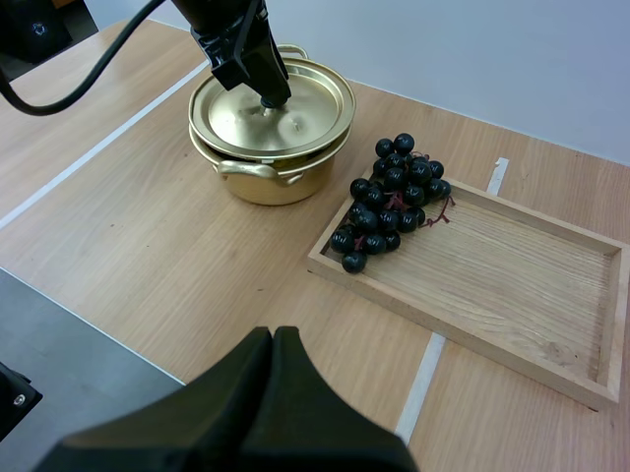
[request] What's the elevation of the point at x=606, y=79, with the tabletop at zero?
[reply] 0.087 m.
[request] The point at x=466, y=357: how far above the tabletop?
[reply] 0.000 m.
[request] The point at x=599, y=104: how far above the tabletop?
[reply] 0.060 m.
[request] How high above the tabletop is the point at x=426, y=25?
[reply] 0.097 m.
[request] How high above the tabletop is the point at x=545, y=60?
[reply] 0.092 m.
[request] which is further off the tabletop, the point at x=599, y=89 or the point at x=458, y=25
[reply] The point at x=458, y=25.
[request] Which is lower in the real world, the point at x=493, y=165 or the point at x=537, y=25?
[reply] The point at x=493, y=165.
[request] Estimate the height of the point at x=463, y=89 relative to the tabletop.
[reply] 0.033 m.
